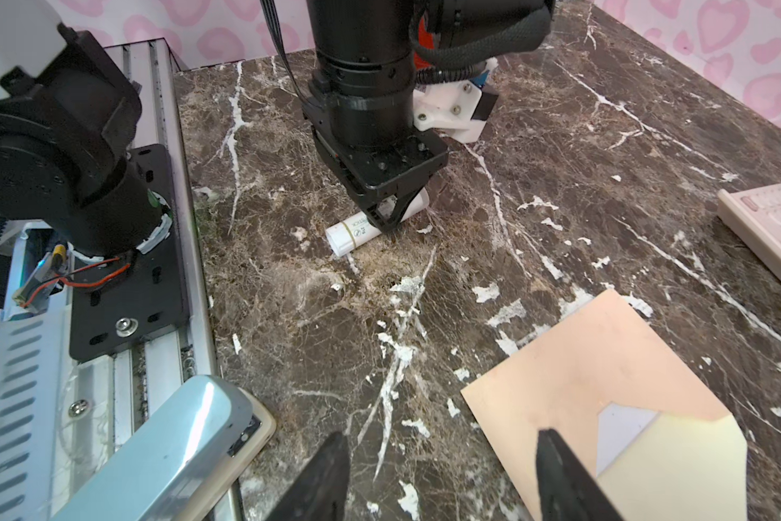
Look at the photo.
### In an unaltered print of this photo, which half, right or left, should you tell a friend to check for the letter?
right

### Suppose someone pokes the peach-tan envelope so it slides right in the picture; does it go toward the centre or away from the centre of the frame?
away from the centre

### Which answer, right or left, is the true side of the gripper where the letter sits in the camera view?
right

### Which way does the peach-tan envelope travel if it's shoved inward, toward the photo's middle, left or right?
left

